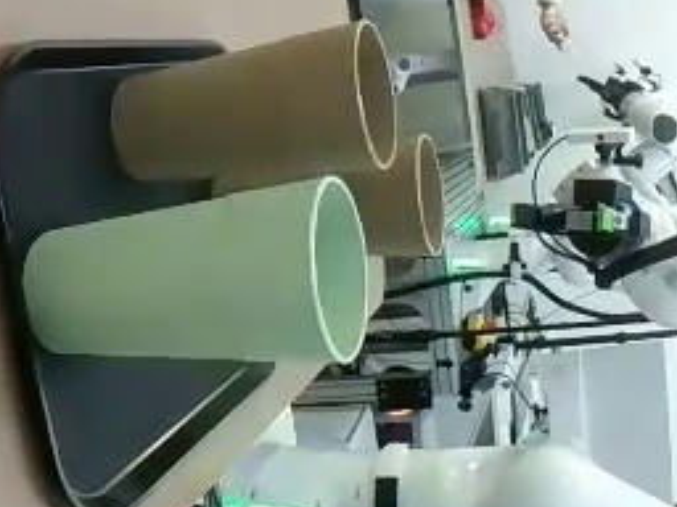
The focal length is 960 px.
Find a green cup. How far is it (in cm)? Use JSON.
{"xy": [199, 273], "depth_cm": 42.3}
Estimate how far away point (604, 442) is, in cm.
246.0
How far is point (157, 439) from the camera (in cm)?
59.2
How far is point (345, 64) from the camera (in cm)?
49.6
